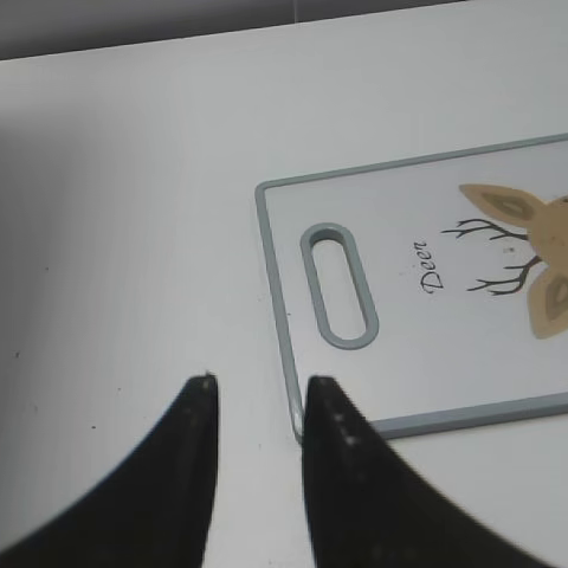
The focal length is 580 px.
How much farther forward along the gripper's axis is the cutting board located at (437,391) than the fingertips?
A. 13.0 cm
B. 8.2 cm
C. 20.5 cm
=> C.
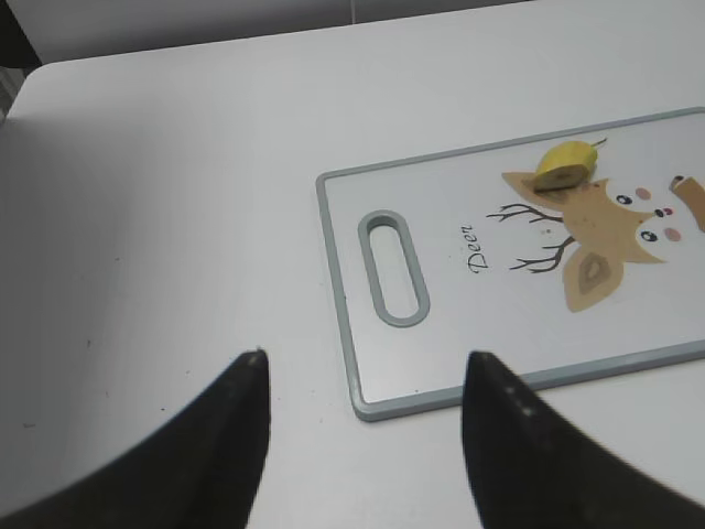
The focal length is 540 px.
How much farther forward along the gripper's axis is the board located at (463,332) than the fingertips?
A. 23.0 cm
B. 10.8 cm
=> A.
